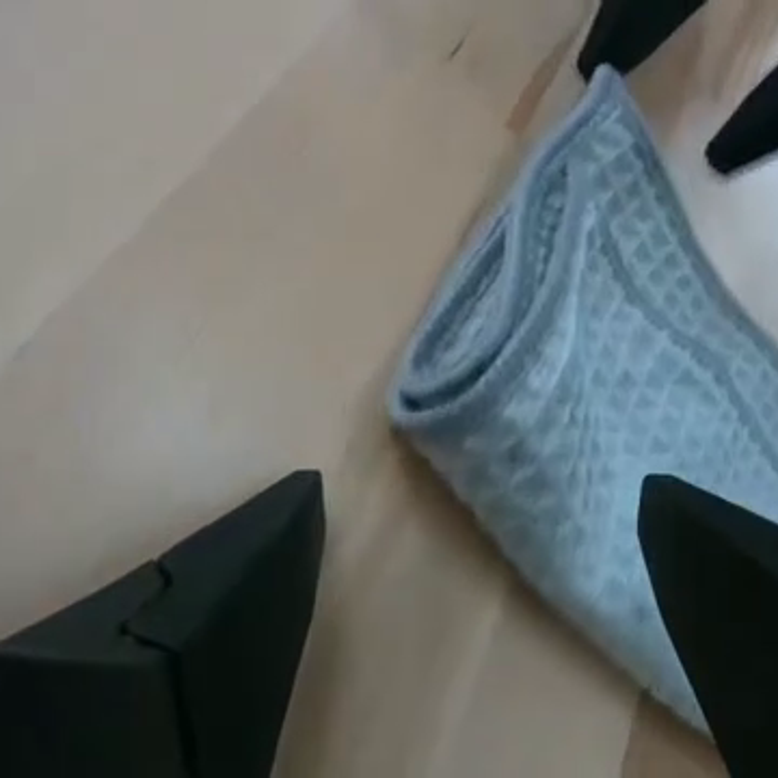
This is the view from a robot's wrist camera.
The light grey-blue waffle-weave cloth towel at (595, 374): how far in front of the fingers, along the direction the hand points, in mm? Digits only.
29
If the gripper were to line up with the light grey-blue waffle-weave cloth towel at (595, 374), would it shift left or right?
right
